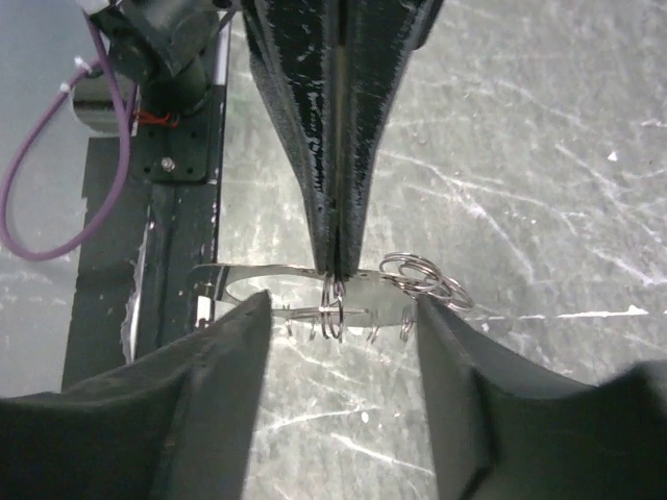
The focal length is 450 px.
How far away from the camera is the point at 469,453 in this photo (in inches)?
3.37

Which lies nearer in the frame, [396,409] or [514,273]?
[396,409]

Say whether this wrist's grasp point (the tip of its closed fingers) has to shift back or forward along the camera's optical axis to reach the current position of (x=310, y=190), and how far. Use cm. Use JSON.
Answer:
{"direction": "back", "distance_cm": 2.7}

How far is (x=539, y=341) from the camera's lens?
428mm

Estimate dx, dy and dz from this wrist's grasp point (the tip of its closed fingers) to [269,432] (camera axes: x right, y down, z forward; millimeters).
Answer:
(-58, 139, 242)

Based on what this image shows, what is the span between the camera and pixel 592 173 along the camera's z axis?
19.18 inches

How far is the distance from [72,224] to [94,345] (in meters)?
0.12

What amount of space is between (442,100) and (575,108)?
0.16 meters

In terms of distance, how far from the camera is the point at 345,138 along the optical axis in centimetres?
11.3

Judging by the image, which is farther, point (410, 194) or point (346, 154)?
point (410, 194)

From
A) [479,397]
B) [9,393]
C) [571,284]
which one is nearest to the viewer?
[479,397]

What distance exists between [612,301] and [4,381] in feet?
1.85

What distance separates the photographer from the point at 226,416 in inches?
4.23

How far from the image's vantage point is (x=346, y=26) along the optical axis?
3.92 inches

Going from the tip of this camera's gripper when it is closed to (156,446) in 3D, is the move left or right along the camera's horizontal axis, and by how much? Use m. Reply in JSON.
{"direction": "left", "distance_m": 0.032}

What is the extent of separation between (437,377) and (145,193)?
0.40 meters

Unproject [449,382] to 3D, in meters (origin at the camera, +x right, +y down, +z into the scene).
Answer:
(0.027, 0.031, 0.104)

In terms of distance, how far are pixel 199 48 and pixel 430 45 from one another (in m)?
0.28

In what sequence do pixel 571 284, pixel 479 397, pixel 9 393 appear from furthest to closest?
pixel 571 284, pixel 9 393, pixel 479 397

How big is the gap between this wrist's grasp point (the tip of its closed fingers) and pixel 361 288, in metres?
0.008

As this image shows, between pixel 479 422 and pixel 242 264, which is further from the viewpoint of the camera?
pixel 242 264

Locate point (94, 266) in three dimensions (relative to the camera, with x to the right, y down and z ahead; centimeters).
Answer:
(-21.6, 1.4, 42.2)

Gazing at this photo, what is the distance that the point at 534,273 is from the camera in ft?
1.47

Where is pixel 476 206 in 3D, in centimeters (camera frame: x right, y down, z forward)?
(15.1, -4.6, 46.6)

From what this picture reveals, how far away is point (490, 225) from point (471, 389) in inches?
15.97

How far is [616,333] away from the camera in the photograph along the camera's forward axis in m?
0.43

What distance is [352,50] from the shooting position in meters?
0.10
